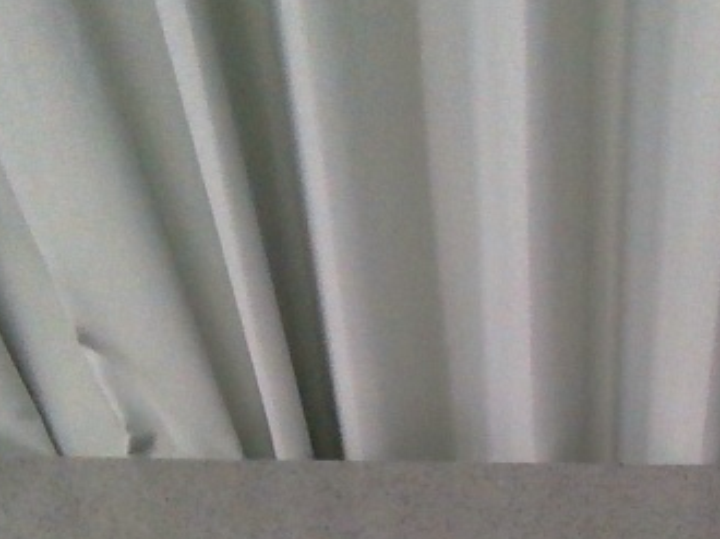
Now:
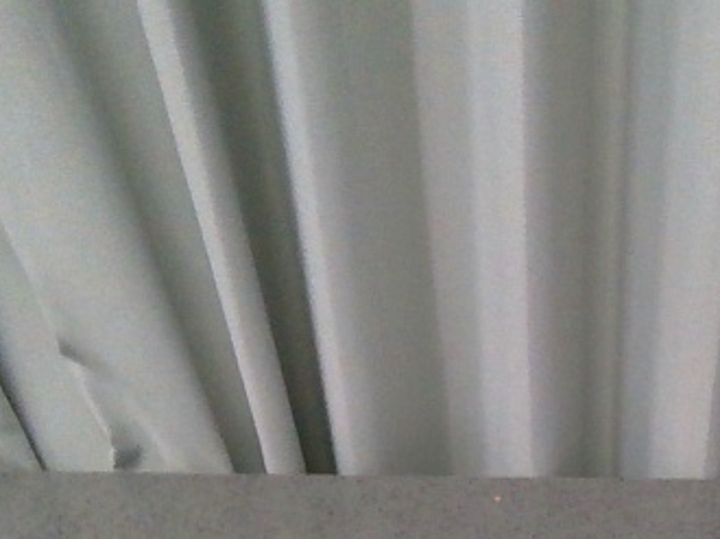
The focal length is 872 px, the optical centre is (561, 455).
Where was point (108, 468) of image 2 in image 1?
[122, 453]
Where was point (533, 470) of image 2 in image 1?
[535, 455]
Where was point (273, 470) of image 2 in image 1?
[283, 455]
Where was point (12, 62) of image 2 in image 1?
[36, 59]
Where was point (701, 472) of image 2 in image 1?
[698, 458]
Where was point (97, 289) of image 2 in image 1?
[114, 278]
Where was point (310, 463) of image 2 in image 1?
[319, 449]
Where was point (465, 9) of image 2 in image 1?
[470, 8]
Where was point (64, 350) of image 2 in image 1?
[81, 338]
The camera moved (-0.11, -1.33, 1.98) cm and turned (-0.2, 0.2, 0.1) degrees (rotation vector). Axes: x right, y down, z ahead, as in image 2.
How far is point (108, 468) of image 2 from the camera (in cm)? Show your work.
In image 1: (122, 453)
Lens distortion: small
Without the rotation = (122, 453) rotated by (0.2, -0.2, -0.1) degrees = (118, 451)
Shift in y = 451 − 468 = -17 px
Pixels from centre = 451 − 455 = -4 px
Depth = (focal length × move down − pixels from centre × move ahead) ÷ shift = (872 × (-1.33) − (-4) × 1.98) ÷ (-17) = (-1159.76 − (-7.92)) ÷ (-17) = -1151.84 ÷ (-17) = 67.8 cm
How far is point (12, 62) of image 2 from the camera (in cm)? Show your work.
In image 1: (36, 59)
Lens distortion: too large to triangulate
Depth by eye ≈ 49.8 cm
